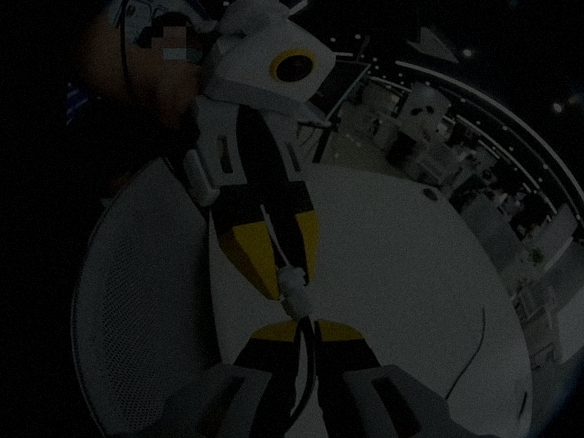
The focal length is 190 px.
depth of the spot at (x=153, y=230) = 8.2 in
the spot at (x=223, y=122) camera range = 4.0 in
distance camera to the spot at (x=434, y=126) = 152.4 in
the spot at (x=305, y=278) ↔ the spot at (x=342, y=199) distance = 17.6 in
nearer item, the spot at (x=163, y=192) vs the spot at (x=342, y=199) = the spot at (x=163, y=192)
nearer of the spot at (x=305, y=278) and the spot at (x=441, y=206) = the spot at (x=305, y=278)
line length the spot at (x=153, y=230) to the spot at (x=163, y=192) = 2.7 in
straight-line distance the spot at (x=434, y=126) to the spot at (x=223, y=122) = 236.2 in
